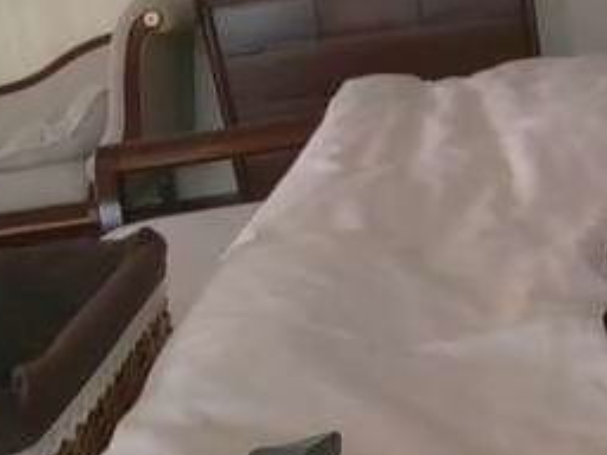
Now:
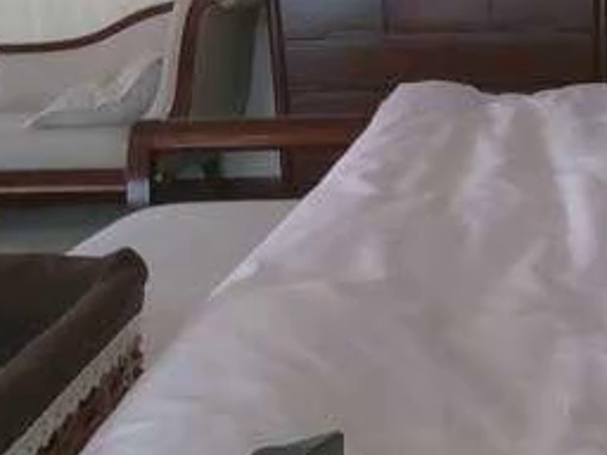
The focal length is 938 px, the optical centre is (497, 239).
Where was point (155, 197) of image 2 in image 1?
[127, 217]
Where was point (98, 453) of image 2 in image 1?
[171, 357]
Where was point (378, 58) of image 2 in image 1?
[317, 63]
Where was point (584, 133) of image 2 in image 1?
[520, 101]
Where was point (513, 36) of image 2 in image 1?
[444, 27]
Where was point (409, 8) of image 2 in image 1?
[341, 12]
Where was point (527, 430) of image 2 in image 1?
[495, 311]
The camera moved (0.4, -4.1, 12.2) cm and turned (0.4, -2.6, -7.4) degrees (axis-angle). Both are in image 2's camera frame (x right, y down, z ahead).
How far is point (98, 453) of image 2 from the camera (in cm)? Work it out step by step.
Same point in image 1: (171, 357)
Lens distortion: small
Corrected for the turn = (171, 357) rotated by (-0.4, 2.6, 7.4) degrees = (205, 322)
Disparity in y = 322 - 453 = -131 px
Pixels from centre = 322 - 239 = 83 px
Depth = (focal length * move down - pixels from centre * move ahead) / disparity = (938 * (-4.1) - 83 * 12.2) / (-131) = (-3845.8 - 1012.6) / (-131) = -4858.4 / (-131) = 37.1 cm
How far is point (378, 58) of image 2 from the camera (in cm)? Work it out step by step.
Same point in image 1: (317, 63)
Lens distortion: small
Corrected for the turn = (317, 63) rotated by (-0.4, 2.6, 7.4) degrees = (384, 52)
Disparity in x = 384 - 378 = 6 px, too small to triangulate
Estimated depth ≈ 306.3 cm
